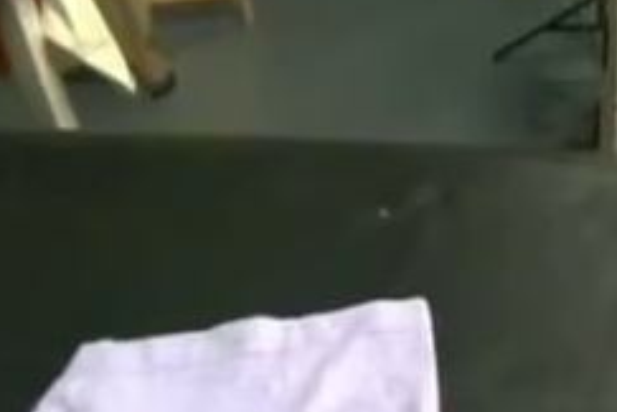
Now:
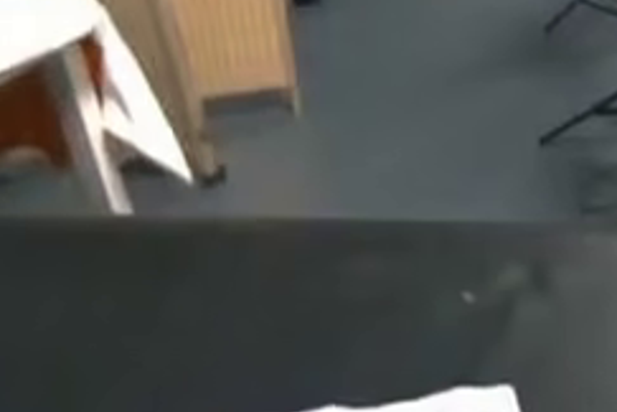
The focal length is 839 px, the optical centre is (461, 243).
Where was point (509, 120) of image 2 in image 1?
[457, 28]
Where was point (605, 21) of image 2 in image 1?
out of view
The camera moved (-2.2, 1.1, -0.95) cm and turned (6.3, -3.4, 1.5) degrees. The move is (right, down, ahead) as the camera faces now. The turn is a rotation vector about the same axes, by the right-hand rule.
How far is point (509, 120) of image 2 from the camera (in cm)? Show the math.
Same point in image 1: (457, 28)
Lens distortion: small
Corrected for the turn = (457, 28) rotated by (-6.3, 3.4, -1.5) degrees = (502, 123)
Disparity in x = 502 − 509 = -7 px, too small to triangulate
Depth ≈ 263.3 cm
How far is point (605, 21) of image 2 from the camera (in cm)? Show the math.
Same point in image 1: out of view, so can't triangulate
Depth ≈ 334.5 cm
